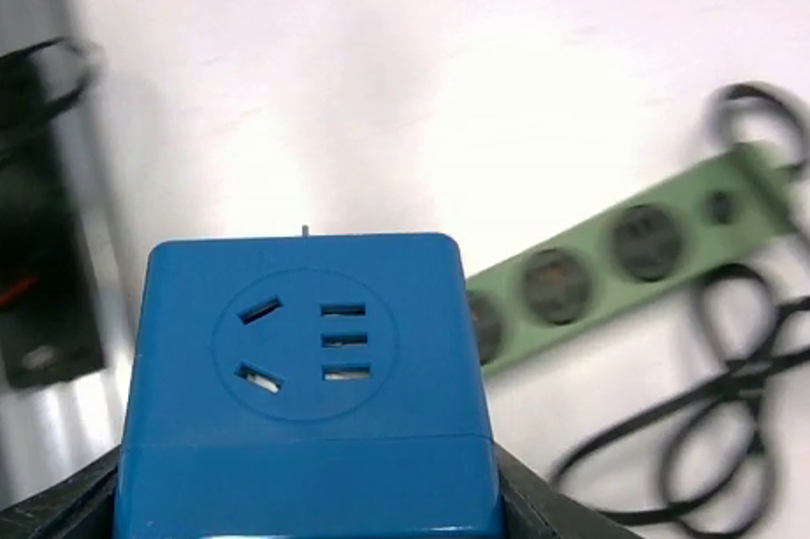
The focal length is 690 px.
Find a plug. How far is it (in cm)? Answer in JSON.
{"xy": [308, 469], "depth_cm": 10.5}
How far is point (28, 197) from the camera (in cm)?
36.8
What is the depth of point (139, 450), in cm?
10.7
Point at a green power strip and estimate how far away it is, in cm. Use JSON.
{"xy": [701, 220], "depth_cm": 31.2}
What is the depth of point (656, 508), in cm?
33.6
